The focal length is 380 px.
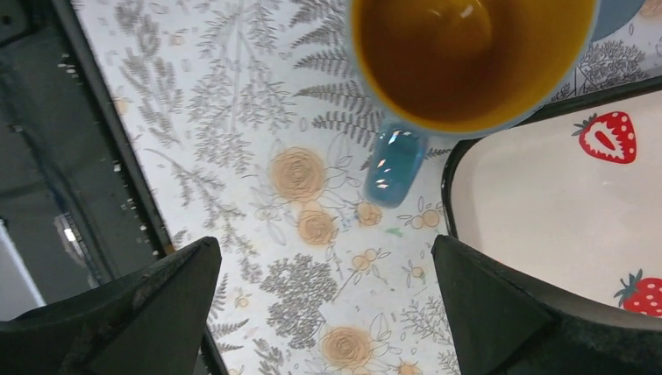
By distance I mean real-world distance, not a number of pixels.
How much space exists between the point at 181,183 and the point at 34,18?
0.485 feet

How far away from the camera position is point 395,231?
0.27 meters

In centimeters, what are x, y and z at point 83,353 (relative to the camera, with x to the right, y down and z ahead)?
(-4.5, 3.0, 6.7)

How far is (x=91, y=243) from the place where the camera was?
303 mm

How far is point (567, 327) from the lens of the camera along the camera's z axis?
0.07 metres

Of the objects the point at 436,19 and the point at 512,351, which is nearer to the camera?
the point at 512,351

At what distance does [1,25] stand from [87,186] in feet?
0.40

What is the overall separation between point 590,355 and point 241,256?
0.850 ft

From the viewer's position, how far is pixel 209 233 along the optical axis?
290 mm

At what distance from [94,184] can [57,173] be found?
3.0 centimetres

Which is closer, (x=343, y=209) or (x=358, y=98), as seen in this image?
(x=358, y=98)

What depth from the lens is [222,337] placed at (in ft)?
1.03

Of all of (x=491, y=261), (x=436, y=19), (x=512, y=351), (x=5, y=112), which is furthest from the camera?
(x=5, y=112)

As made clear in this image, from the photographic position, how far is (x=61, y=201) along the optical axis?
296 millimetres

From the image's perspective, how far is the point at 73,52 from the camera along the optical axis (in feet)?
0.87

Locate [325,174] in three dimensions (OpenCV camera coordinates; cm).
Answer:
(-0.4, -0.9, 26.8)

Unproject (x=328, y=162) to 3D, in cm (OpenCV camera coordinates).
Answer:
(-0.2, -1.7, 26.5)

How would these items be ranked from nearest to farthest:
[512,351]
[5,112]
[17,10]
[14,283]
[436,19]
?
[512,351], [436,19], [17,10], [5,112], [14,283]

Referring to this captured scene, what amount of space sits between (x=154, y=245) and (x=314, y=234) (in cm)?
13.0

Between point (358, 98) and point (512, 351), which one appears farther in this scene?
point (358, 98)

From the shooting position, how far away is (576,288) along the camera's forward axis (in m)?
0.27

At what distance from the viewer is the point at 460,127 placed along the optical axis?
14.5 cm

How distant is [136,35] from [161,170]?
0.309 ft
